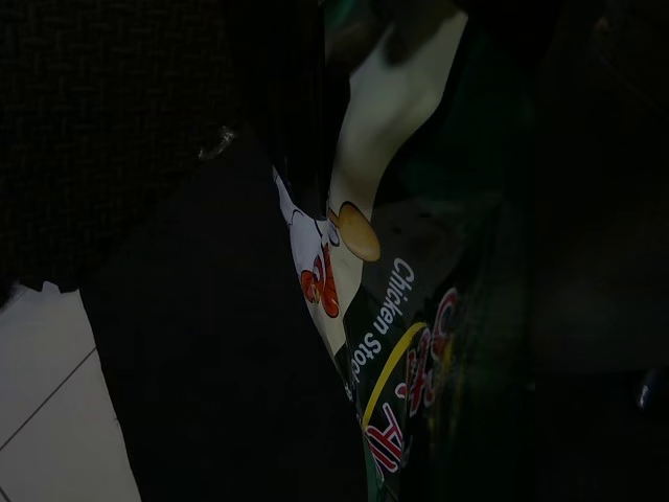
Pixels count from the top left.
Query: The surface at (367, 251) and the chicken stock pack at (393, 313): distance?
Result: 1.3 centimetres
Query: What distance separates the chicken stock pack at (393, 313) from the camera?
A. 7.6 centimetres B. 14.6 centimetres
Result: A
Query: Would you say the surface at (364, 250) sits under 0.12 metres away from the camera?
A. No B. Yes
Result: B
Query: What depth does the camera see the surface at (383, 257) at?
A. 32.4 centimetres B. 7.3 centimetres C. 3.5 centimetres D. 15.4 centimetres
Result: B
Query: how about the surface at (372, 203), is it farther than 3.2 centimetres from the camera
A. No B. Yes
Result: B
